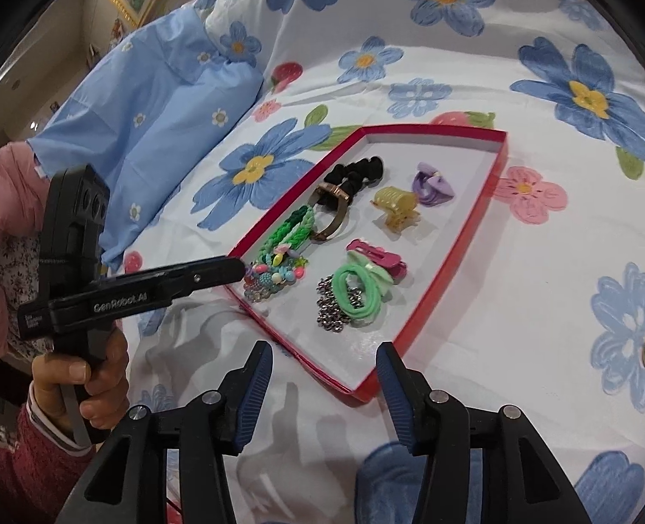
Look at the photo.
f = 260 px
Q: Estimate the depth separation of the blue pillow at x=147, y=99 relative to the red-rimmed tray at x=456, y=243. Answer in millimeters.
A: Behind the red-rimmed tray at x=456, y=243, at a greater camera distance, sits the blue pillow at x=147, y=99, by 405 millimeters.
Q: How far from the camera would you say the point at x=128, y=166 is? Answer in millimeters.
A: The estimated depth of the point at x=128, y=166 from the camera is 507 millimeters.
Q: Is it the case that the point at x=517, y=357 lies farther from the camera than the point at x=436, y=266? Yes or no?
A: no
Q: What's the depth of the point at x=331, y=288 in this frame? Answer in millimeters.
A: The camera is separated from the point at x=331, y=288 by 210 millimeters.
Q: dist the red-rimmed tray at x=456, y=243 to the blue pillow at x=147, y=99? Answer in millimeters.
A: Straight-line distance, the red-rimmed tray at x=456, y=243 to the blue pillow at x=147, y=99: 904 millimeters.
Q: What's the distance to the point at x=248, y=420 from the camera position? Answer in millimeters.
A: Seen from the camera, the point at x=248, y=420 lies at a depth of 74 millimeters.
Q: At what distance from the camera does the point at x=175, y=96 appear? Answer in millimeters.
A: The depth of the point at x=175, y=96 is 588 millimeters.
